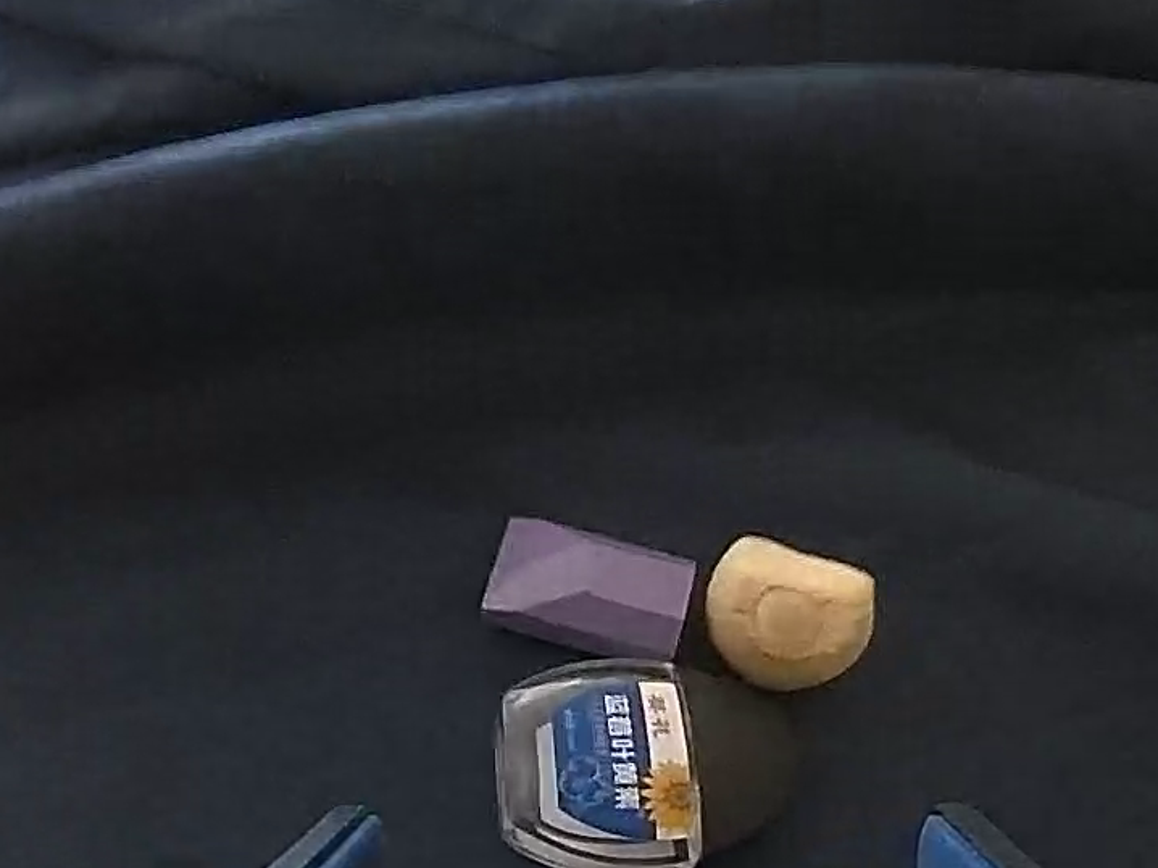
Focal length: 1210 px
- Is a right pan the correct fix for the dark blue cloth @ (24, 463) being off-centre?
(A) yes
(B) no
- (B) no
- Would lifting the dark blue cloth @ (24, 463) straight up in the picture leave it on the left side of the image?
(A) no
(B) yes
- (B) yes
